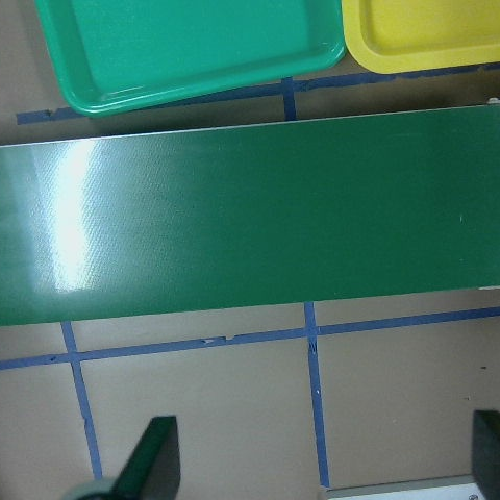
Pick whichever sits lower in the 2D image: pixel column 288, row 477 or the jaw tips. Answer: Pixel column 288, row 477
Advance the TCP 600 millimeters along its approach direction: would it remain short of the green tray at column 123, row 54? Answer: No
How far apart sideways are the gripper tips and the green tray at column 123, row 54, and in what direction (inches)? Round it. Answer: Left 6 inches
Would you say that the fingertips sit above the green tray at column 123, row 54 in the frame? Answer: No
